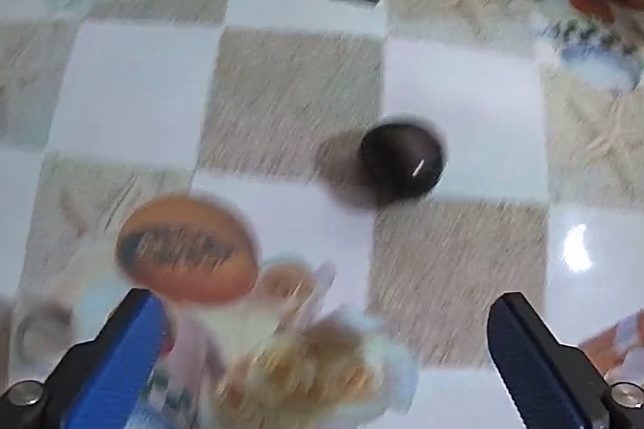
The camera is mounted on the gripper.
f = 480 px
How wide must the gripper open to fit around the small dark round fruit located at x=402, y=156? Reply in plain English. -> It measures about 0.027 metres.
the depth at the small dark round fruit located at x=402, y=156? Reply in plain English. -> 0.154 metres.
